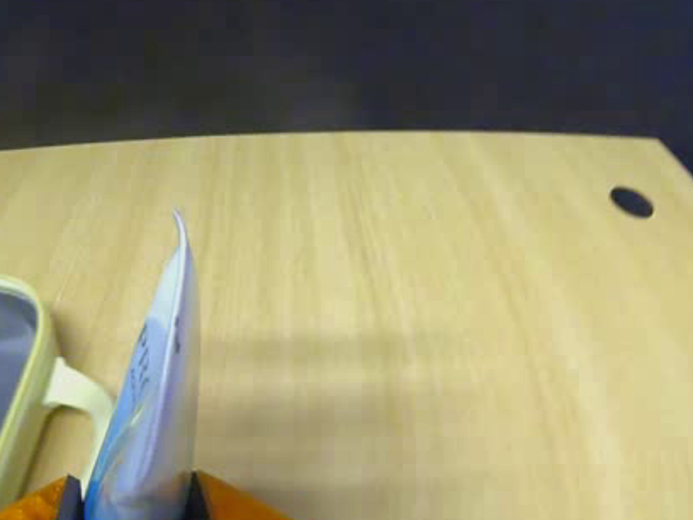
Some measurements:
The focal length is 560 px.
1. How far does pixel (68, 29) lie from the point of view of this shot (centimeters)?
approx. 44.7 cm
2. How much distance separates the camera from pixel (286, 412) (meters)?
approx. 0.354 m
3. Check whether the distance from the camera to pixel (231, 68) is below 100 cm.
yep
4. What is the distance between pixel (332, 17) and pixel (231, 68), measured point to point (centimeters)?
approx. 12.1 cm
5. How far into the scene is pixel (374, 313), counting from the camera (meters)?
approx. 0.423 m
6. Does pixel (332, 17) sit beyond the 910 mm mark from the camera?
nope
